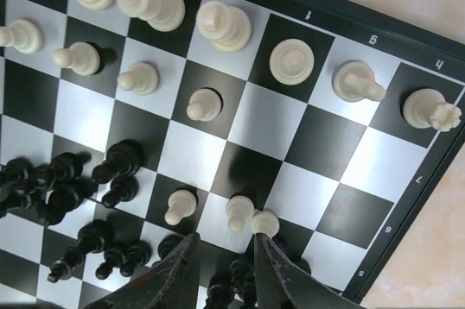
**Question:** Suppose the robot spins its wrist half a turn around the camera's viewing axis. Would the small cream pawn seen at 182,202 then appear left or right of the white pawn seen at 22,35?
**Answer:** Left.

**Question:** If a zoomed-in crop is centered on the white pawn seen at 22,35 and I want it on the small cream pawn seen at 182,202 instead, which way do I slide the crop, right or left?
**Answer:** Right.

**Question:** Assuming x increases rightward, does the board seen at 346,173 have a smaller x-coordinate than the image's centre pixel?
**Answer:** No.

